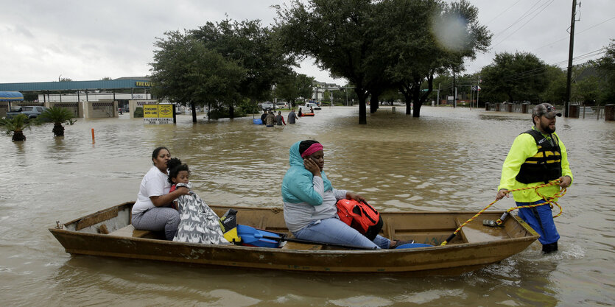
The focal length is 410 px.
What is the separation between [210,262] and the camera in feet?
16.2

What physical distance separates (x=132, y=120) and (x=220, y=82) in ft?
48.7

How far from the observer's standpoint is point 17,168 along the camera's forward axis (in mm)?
12773

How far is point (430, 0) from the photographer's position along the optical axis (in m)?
26.5

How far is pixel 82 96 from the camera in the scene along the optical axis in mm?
75188

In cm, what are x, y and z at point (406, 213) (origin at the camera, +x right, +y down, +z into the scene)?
(140, 86, 579)

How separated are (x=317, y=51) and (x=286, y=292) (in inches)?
1043

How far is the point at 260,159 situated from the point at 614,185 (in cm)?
1007

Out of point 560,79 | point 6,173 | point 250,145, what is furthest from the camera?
point 560,79

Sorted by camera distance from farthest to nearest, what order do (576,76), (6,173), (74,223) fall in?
(576,76)
(6,173)
(74,223)

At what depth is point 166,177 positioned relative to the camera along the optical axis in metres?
5.51

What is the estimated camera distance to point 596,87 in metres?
56.2

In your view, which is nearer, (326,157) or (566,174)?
(566,174)

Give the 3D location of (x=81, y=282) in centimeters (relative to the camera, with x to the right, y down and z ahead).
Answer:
(-271, 155, 490)

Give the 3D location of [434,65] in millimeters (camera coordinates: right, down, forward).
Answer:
(8182, -5708, 26375)

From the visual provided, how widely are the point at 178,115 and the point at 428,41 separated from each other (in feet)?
123

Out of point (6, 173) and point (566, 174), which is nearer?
point (566, 174)

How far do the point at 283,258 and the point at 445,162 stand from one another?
32.7 ft

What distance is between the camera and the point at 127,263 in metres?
5.32

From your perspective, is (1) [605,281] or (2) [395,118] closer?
(1) [605,281]

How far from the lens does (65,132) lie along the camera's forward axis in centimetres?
2727

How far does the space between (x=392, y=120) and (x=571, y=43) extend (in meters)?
16.9

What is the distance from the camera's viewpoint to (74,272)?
17.0 feet
